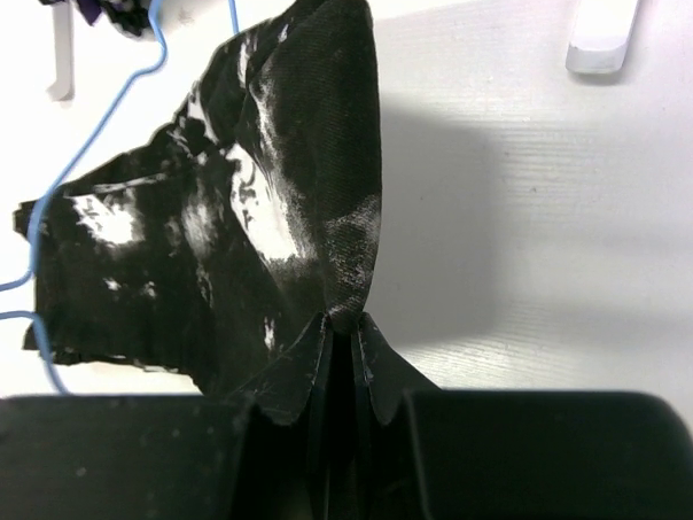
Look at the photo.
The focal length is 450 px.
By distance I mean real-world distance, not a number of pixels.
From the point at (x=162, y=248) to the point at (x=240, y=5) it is 21.2 cm.
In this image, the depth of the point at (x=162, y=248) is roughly 35.5 cm.
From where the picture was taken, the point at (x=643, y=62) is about 26.3 cm away.
